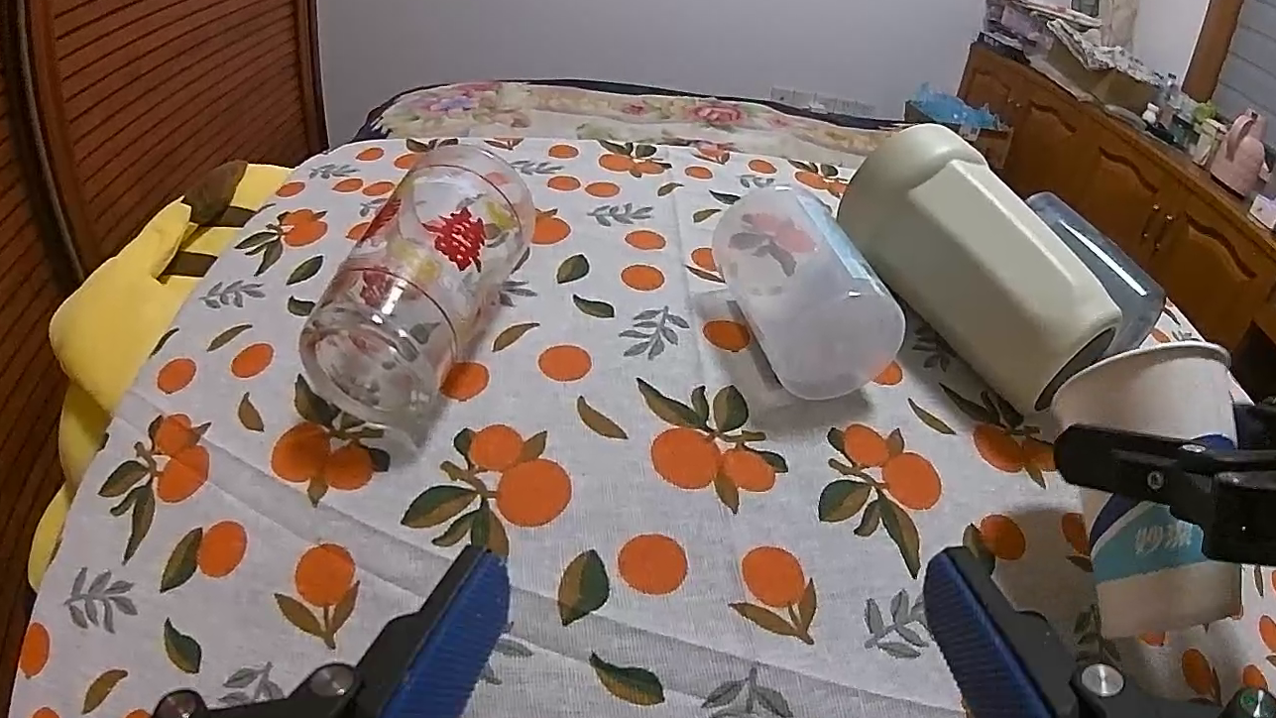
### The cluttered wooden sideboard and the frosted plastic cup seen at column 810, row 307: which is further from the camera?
the cluttered wooden sideboard

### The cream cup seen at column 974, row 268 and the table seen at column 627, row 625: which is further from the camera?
the cream cup

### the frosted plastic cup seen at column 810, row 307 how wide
~2.0 in

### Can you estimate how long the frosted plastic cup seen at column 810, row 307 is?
~3.7 in

